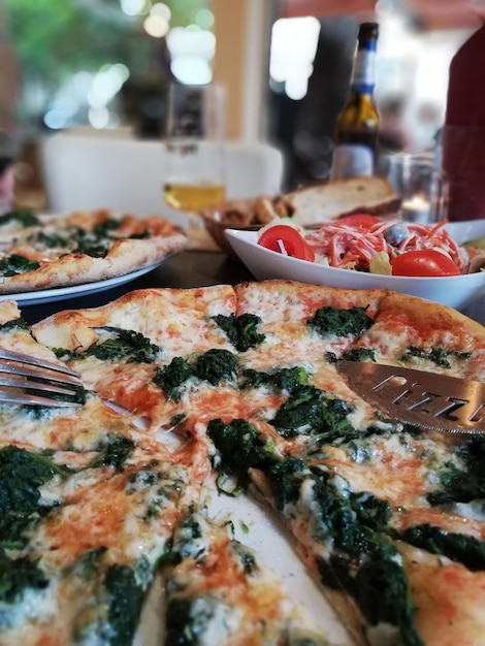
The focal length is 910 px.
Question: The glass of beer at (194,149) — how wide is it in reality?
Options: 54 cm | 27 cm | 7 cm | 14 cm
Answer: 7 cm

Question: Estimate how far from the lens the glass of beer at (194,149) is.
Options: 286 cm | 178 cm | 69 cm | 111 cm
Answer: 111 cm

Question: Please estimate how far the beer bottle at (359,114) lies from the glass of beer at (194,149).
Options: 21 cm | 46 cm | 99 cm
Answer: 21 cm

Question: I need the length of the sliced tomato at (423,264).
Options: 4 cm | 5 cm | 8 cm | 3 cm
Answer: 5 cm

